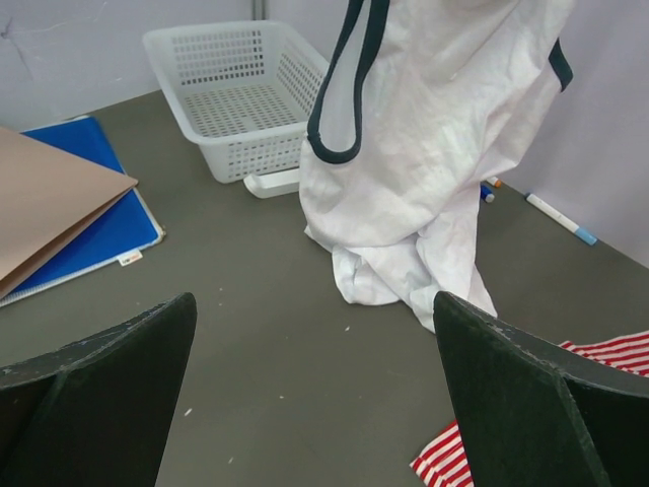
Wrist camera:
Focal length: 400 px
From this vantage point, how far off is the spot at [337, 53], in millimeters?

About 363 mm.

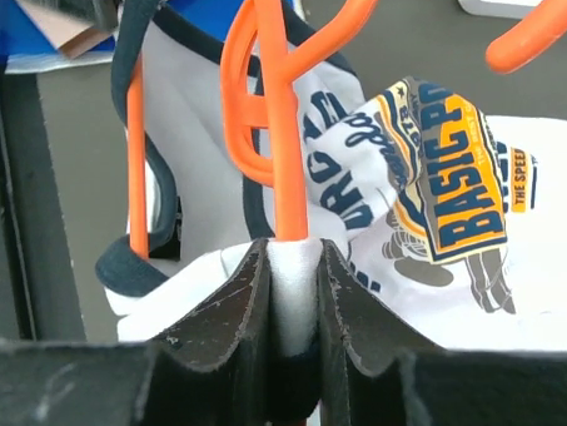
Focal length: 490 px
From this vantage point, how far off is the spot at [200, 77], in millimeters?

About 230 mm.

